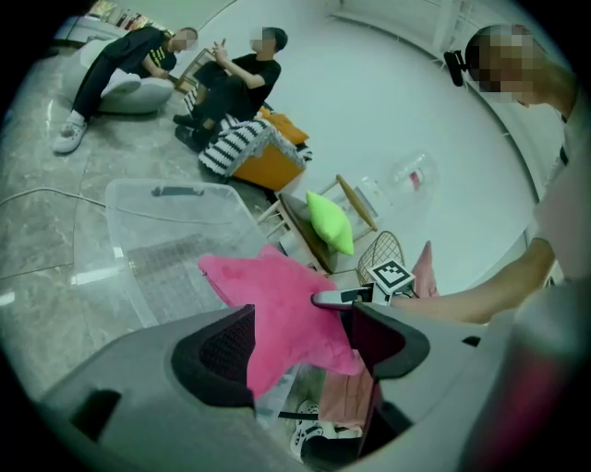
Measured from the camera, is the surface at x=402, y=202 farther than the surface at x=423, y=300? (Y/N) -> Y
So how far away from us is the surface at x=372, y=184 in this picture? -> 837 mm
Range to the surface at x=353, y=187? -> 875 mm
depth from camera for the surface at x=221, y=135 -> 677 mm
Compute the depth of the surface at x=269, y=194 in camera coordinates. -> 1431 mm
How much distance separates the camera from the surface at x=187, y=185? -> 364 mm
